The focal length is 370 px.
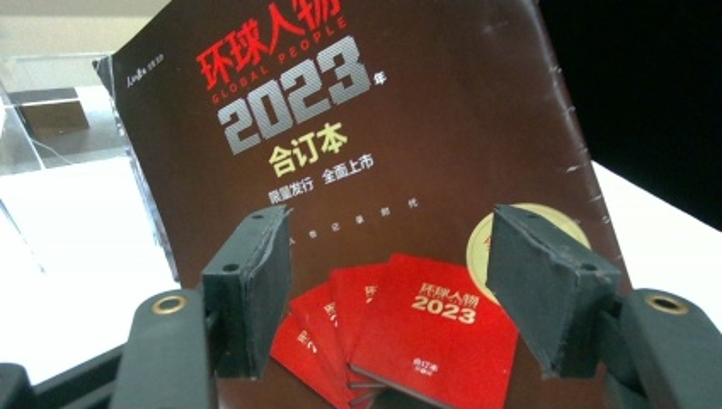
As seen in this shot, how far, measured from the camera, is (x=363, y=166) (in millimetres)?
168

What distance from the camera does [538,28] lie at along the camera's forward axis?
5.20 inches

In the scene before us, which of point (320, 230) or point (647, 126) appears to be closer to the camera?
point (320, 230)

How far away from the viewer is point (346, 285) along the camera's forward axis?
0.181 meters

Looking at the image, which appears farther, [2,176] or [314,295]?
[2,176]

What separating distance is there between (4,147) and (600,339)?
47.4 cm

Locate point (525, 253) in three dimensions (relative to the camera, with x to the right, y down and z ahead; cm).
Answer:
(3.8, 1.1, 8.5)

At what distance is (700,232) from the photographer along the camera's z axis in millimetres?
418

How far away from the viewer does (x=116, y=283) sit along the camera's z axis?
11.22 inches

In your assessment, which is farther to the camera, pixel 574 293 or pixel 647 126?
pixel 647 126

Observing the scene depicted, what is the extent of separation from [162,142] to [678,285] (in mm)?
448

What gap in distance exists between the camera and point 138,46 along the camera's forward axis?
20.0 centimetres

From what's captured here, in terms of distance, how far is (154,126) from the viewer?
208 millimetres

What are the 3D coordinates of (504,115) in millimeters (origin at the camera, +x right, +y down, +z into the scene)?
(56, -35, 144)

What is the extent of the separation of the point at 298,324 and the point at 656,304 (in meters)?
0.158

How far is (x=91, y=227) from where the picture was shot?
32.9 centimetres

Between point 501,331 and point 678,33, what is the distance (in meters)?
1.007

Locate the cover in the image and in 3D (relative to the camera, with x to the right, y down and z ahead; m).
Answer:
[375,171], at (0.007, -0.015, 0.167)
